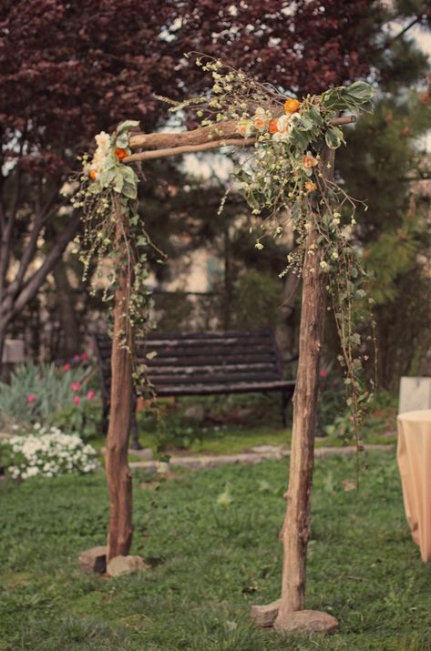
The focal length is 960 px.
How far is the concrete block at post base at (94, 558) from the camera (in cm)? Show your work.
Edge pixels: (100, 546), (100, 575)
True size ≈ 14.2 cm
Apparent size = 575 - 546 = 29 px
Distance from the camera = focal length · true size / apparent size = 960 · 14.2 / 29 = 470.1 cm
